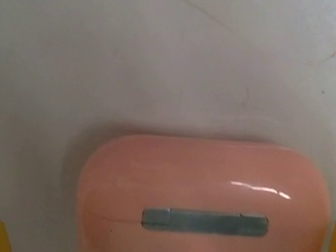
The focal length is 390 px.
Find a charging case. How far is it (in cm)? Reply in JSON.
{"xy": [203, 218], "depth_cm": 8.5}
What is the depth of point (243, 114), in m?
0.098
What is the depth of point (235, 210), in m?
0.085
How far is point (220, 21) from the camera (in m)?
0.092
